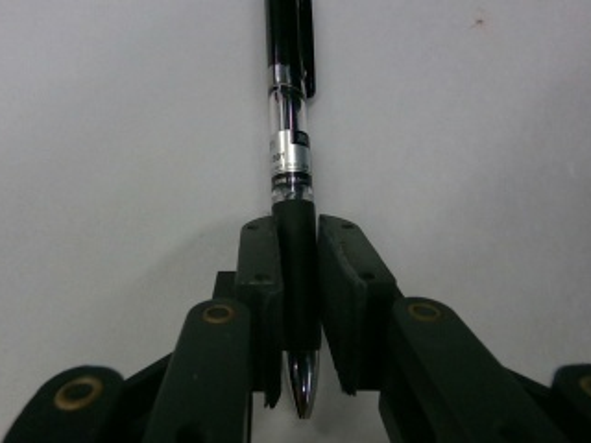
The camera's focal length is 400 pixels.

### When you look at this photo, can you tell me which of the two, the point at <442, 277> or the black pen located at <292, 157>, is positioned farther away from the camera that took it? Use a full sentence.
Comparing the point at <442, 277> with the black pen located at <292, 157>, the object at greater depth is the point at <442, 277>.

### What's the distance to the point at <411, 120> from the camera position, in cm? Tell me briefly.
The point at <411, 120> is at a depth of 13.5 cm.

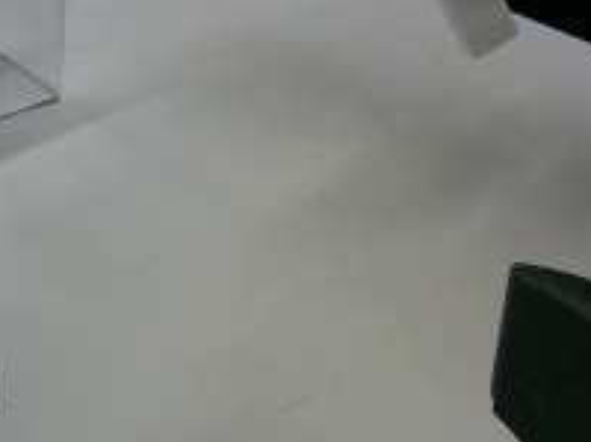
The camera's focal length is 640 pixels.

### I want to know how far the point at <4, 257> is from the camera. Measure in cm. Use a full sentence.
From the lens, the point at <4, 257> is about 21.7 cm away.

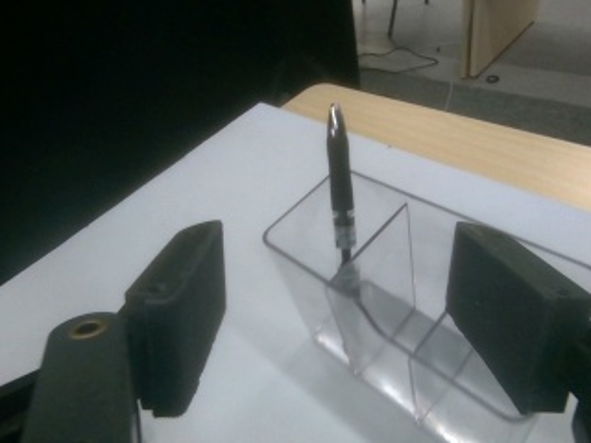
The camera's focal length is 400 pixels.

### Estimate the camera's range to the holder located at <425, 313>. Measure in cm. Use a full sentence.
Relative to the camera, the holder located at <425, 313> sits at a depth of 24.0 cm.

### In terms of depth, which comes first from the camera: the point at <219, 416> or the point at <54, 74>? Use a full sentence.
Of the point at <219, 416> and the point at <54, 74>, the lower depth value goes to the point at <219, 416>.

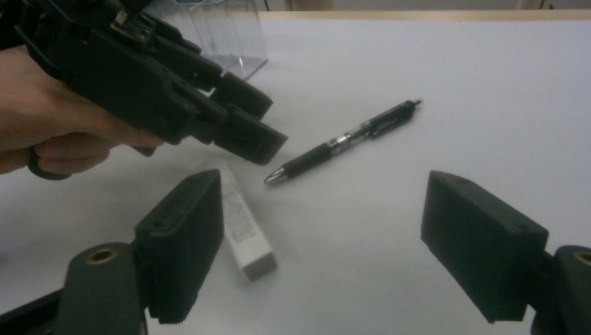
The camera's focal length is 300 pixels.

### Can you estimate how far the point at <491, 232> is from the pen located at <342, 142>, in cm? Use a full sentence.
The Euclidean distance from the pen located at <342, 142> to the point at <491, 232> measures 16.6 cm.

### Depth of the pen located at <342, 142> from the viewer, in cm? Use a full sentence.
The camera is separated from the pen located at <342, 142> by 23.1 cm.

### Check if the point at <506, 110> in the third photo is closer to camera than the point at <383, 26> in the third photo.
Yes.

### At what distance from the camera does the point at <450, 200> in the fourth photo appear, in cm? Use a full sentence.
Looking through the camera, the point at <450, 200> in the fourth photo is about 8.4 cm away.

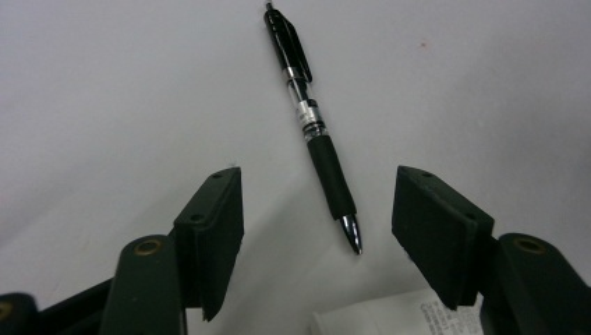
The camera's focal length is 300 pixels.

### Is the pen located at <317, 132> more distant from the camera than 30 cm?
No.

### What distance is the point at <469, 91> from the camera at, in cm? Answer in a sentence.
The camera's distance to the point at <469, 91> comes out to 17.7 cm.

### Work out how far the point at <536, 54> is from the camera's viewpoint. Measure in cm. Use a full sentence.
Relative to the camera, the point at <536, 54> sits at a depth of 19.3 cm.

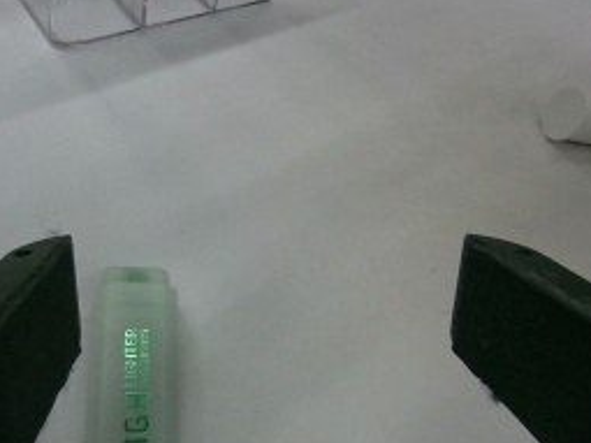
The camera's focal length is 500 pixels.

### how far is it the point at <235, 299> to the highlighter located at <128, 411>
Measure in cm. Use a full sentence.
From the point at <235, 299> to the highlighter located at <128, 411> it is 5.4 cm.

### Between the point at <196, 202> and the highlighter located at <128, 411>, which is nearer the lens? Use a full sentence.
Of the highlighter located at <128, 411> and the point at <196, 202>, nearest the camera position is the highlighter located at <128, 411>.

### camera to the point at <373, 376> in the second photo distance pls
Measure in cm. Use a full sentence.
The point at <373, 376> in the second photo lies at roughly 22.2 cm from the camera.

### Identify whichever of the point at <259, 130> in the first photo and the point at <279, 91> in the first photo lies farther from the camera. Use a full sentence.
Comparing the point at <259, 130> in the first photo with the point at <279, 91> in the first photo, the object at greater depth is the point at <259, 130> in the first photo.

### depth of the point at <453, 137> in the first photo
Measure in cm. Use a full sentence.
The point at <453, 137> in the first photo has a depth from the camera of 13.4 cm.

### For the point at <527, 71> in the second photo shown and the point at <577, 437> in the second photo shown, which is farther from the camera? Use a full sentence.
Given the point at <527, 71> in the second photo shown and the point at <577, 437> in the second photo shown, the farther one from the lens is the point at <527, 71> in the second photo shown.

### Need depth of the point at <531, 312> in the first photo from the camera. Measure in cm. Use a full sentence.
Looking through the camera, the point at <531, 312> in the first photo is about 12.0 cm away.

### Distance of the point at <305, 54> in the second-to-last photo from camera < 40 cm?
Yes.

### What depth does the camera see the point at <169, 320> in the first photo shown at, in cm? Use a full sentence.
The z-distance from the camera to the point at <169, 320> in the first photo shown is 10.9 cm.

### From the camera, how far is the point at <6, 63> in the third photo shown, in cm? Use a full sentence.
From where the picture was taken, the point at <6, 63> in the third photo shown is about 56.3 cm away.

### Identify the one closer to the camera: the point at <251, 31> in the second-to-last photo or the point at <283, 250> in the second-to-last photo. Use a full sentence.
Out of the point at <251, 31> in the second-to-last photo and the point at <283, 250> in the second-to-last photo, closest to the camera is the point at <283, 250> in the second-to-last photo.

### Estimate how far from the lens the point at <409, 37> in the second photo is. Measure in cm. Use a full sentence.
The estimated depth of the point at <409, 37> in the second photo from the camera is 47.9 cm.

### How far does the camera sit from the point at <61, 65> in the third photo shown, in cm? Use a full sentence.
The distance from the camera to the point at <61, 65> in the third photo shown is 62.3 cm.

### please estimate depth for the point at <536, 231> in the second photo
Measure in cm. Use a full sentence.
Judging by eye, the point at <536, 231> in the second photo is 32.0 cm from the camera.

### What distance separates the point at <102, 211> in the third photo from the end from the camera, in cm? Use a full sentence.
In camera coordinates, the point at <102, 211> in the third photo from the end has a depth of 23.3 cm.

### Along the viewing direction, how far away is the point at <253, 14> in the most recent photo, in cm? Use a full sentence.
In camera coordinates, the point at <253, 14> in the most recent photo has a depth of 26.8 cm.

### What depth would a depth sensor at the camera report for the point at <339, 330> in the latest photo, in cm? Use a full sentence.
From where the picture was taken, the point at <339, 330> in the latest photo is about 17.6 cm away.

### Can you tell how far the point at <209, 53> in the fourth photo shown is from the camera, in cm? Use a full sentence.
The point at <209, 53> in the fourth photo shown lies at roughly 33.8 cm from the camera.

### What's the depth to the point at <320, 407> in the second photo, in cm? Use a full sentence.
The point at <320, 407> in the second photo lies at roughly 20.5 cm from the camera.

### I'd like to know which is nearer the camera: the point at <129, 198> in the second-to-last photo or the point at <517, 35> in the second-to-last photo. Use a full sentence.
Out of the point at <129, 198> in the second-to-last photo and the point at <517, 35> in the second-to-last photo, closest to the camera is the point at <129, 198> in the second-to-last photo.

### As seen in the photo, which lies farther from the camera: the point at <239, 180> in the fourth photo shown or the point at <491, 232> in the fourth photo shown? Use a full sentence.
Given the point at <239, 180> in the fourth photo shown and the point at <491, 232> in the fourth photo shown, the farther one from the lens is the point at <239, 180> in the fourth photo shown.

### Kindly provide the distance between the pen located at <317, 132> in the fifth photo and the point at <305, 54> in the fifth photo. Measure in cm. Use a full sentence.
The actual distance between the pen located at <317, 132> in the fifth photo and the point at <305, 54> in the fifth photo is close to 6.0 cm.

